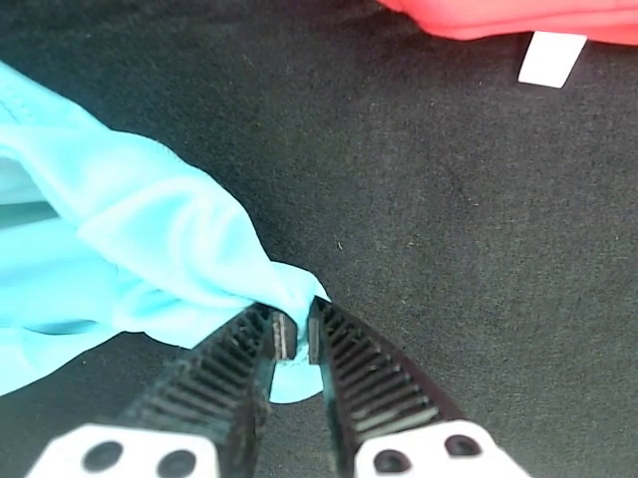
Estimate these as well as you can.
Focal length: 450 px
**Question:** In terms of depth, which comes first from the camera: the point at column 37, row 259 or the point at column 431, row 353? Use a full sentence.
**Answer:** From the camera's viewpoint, the closer of the point at column 37, row 259 and the point at column 431, row 353 is the point at column 37, row 259.

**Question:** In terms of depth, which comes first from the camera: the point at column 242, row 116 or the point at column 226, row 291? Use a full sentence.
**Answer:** From the camera's viewpoint, the closer of the point at column 242, row 116 and the point at column 226, row 291 is the point at column 226, row 291.

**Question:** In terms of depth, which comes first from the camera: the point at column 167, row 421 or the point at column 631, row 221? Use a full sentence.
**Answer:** From the camera's viewpoint, the closer of the point at column 167, row 421 and the point at column 631, row 221 is the point at column 167, row 421.

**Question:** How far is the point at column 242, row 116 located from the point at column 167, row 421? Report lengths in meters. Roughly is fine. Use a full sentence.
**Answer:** In the real scene, the point at column 242, row 116 and the point at column 167, row 421 are separated by 0.11 m, point to point.

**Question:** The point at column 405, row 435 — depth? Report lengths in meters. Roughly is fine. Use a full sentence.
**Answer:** The point at column 405, row 435 lies at roughly 0.08 m from the camera.

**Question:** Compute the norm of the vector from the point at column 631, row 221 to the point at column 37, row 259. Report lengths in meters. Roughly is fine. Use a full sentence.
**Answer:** Measured in 3D, the distance from the point at column 631, row 221 to the point at column 37, row 259 is 0.21 m.

